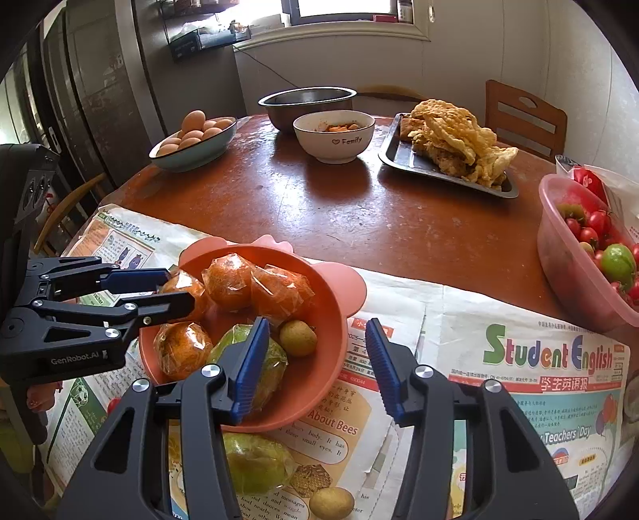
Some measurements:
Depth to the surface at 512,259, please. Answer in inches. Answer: 7.6 inches
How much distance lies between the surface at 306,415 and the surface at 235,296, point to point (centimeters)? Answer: 9.1 centimeters
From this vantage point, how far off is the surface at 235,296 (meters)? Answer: 0.158 meters
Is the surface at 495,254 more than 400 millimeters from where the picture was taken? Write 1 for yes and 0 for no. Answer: 0
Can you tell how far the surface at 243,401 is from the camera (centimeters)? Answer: 7.3 centimeters
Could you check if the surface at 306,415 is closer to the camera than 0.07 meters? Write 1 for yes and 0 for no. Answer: 0
